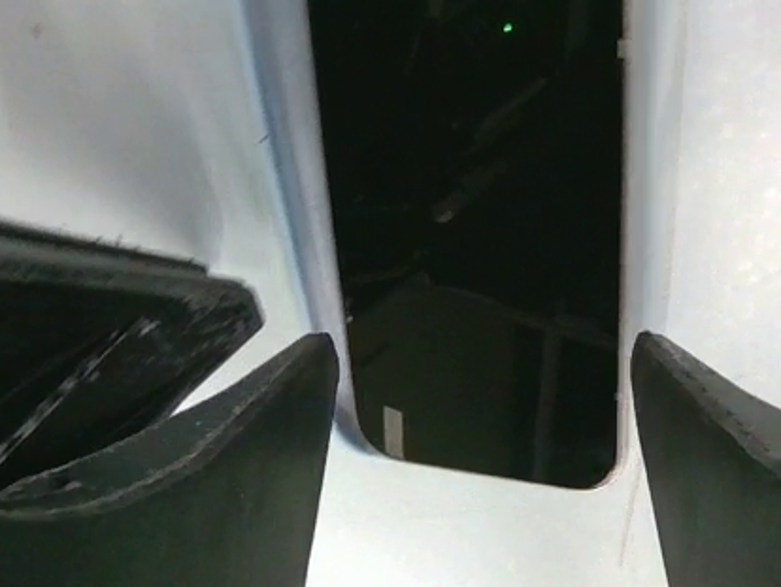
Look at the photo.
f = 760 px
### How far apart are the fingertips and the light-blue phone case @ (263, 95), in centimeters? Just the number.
8.6

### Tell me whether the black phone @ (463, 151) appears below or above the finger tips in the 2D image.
above

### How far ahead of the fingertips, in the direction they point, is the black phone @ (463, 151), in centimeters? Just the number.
5.2

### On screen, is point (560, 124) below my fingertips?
no

